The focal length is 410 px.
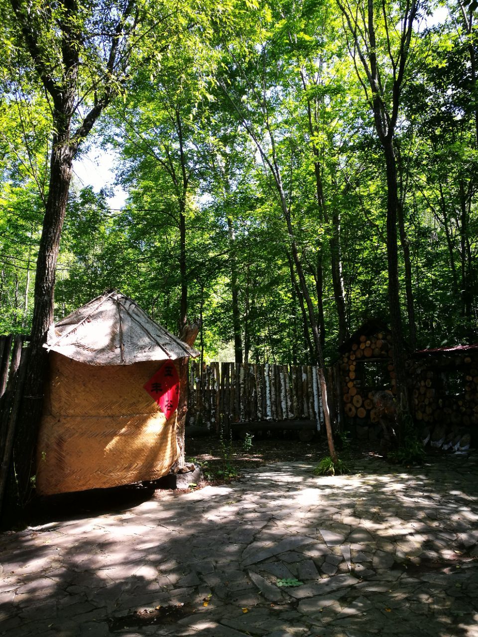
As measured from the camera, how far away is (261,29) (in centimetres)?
798

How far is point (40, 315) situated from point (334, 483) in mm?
4410

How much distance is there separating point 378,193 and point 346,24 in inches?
170

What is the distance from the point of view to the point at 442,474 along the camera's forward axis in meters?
6.05

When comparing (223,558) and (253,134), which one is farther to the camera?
(253,134)

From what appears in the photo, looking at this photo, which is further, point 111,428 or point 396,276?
point 396,276

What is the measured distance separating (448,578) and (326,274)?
11585mm

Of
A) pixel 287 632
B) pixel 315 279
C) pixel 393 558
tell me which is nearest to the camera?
pixel 287 632

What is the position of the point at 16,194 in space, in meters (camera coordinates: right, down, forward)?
(-7.35, -4.10, 13.67)

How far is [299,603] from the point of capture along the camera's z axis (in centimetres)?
283

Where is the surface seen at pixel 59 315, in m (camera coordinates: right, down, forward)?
(-6.23, -0.11, 14.31)

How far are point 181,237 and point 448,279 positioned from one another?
7.28 m

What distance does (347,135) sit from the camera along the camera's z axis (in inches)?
458

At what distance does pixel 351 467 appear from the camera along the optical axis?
22.5 ft

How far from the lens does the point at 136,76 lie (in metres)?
8.17

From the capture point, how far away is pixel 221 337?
15.3 meters

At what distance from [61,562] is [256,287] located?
10.3 metres

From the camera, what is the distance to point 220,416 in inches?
377

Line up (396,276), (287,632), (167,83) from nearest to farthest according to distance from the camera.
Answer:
(287,632), (396,276), (167,83)

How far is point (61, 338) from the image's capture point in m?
4.42

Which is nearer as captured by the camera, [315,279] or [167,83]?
[167,83]

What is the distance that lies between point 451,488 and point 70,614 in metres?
4.61

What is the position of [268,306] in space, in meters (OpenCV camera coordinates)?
(1.01, -0.40, 14.13)
